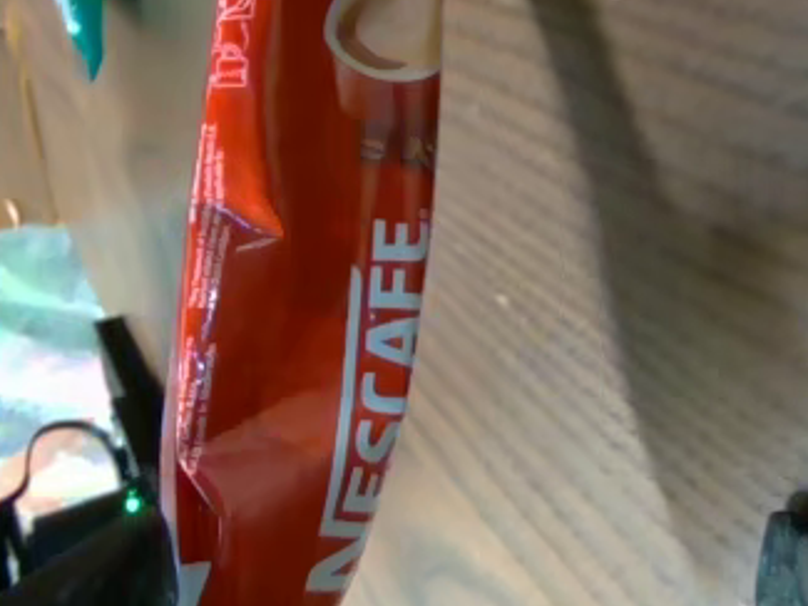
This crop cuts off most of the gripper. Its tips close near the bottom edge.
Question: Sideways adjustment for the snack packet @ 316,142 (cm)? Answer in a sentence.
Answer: Measured sideways from the fingers, the position of the snack packet @ 316,142 is 1.6 cm to the left.

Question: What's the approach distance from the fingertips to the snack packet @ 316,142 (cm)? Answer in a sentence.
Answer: The fingertips would come level with the snack packet @ 316,142 after a forward move of 1.1 cm.

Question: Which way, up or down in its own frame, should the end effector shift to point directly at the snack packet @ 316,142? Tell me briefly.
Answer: Move up.

